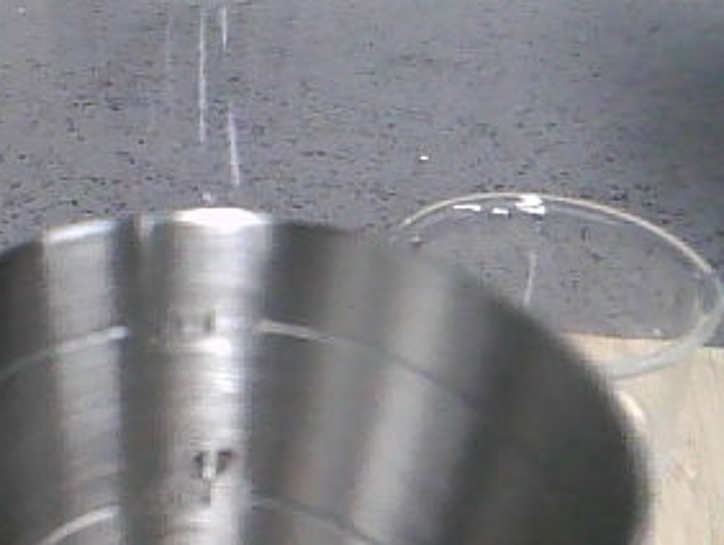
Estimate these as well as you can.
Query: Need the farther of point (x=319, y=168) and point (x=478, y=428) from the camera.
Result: point (x=319, y=168)
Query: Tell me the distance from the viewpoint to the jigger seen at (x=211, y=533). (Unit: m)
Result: 0.137
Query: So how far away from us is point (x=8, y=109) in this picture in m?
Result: 0.414
